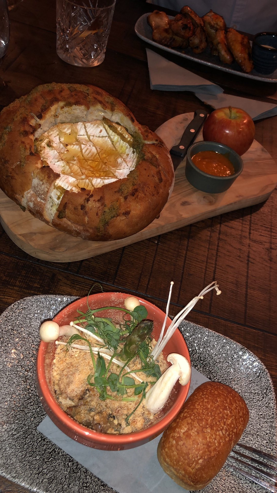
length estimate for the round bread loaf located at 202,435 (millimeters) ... 91
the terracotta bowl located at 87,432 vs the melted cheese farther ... melted cheese
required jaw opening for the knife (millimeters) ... 17
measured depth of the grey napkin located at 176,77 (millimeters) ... 793
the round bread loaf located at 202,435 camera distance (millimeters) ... 407
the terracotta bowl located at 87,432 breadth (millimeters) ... 129
